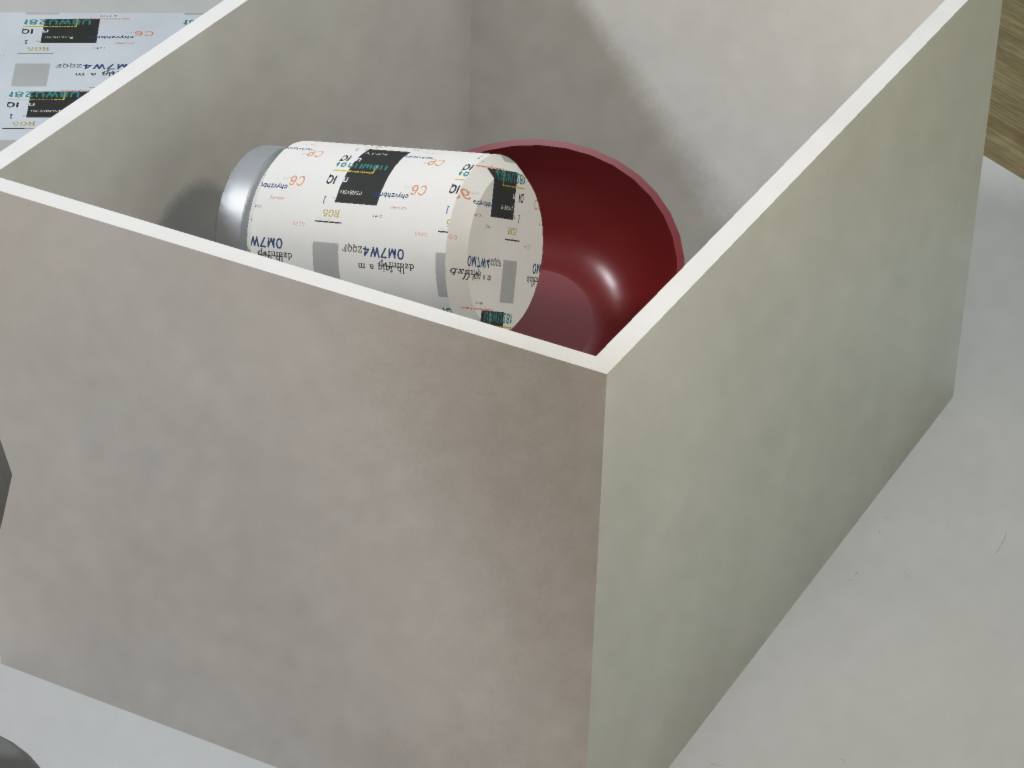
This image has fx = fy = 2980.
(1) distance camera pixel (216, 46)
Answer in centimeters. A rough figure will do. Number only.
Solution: 119
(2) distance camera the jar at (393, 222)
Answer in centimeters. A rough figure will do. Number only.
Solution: 112
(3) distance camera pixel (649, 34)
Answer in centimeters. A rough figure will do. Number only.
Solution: 135
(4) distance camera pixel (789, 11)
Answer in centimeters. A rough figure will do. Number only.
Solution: 131
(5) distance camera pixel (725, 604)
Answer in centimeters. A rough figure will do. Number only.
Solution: 116
